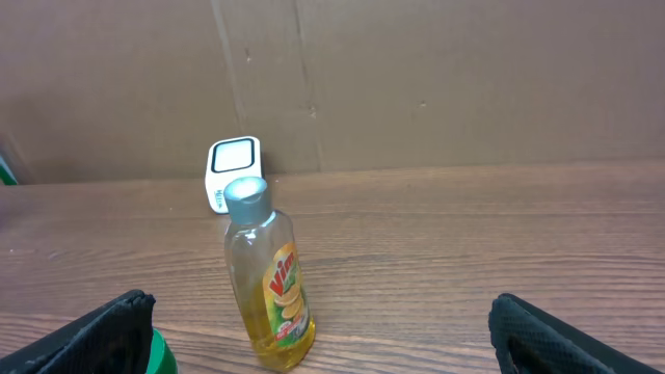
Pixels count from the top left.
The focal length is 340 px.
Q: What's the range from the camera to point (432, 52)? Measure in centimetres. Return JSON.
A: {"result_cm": 52.6}
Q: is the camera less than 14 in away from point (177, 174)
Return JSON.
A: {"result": false}
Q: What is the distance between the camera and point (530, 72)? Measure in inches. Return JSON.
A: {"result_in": 20.1}
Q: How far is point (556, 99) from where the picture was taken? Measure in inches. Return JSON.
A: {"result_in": 20.4}
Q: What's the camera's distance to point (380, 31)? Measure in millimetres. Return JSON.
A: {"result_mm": 528}
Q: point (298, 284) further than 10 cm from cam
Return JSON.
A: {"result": true}
